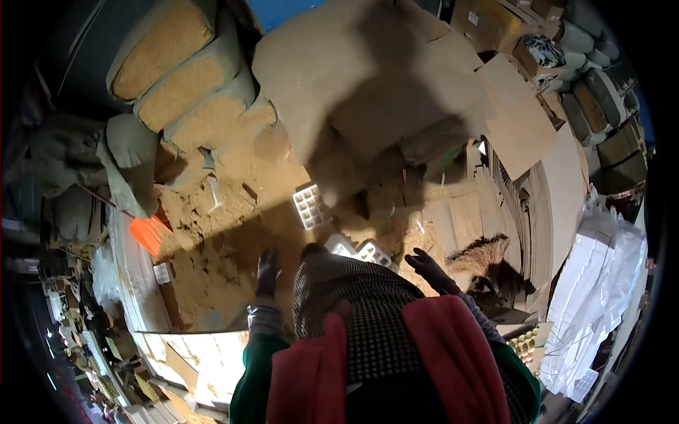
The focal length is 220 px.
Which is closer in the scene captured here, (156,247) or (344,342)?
(344,342)

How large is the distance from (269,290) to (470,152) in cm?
129.9

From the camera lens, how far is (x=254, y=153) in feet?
4.72

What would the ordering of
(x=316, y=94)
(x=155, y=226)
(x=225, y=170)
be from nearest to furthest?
(x=316, y=94), (x=225, y=170), (x=155, y=226)

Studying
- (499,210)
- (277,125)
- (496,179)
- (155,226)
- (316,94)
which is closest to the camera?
(316,94)

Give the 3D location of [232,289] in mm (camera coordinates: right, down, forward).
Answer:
(-767, 633, 1497)

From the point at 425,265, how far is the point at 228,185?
4.962 feet

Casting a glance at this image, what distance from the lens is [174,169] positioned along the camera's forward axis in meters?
1.33

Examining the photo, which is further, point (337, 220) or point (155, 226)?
point (155, 226)

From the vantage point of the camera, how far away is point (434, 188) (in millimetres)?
980

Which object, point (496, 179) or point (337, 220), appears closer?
point (496, 179)

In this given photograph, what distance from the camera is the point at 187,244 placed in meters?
1.54

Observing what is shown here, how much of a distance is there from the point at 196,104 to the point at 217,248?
3.586 ft

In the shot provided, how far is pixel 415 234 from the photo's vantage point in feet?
4.11

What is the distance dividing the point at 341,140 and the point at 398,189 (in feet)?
1.34

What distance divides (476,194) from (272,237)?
133.8cm

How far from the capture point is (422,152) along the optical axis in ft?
2.31

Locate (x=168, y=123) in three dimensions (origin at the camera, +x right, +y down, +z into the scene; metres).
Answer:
(-0.834, -0.443, 0.828)

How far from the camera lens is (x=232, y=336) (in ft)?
2.17

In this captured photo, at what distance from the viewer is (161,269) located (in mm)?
1593

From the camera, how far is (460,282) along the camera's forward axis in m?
1.14

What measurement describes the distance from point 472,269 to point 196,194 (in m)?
2.06

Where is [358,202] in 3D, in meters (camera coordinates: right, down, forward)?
(0.159, -0.037, 1.204)
